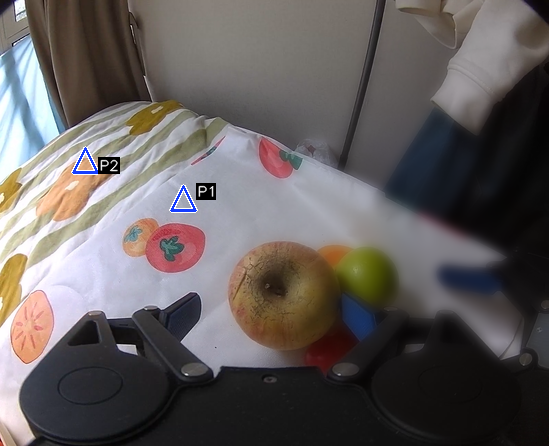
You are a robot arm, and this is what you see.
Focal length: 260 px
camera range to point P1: 274 millimetres
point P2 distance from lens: 651 millimetres
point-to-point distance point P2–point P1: 664 millimetres
